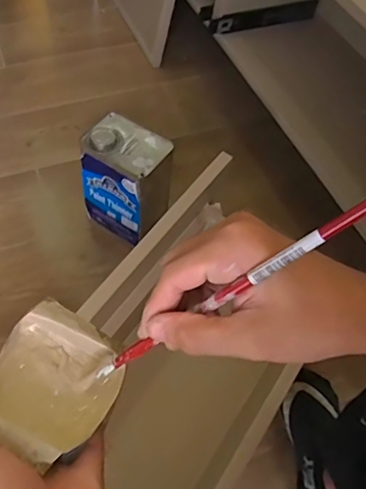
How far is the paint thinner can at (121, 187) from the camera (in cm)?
98.8
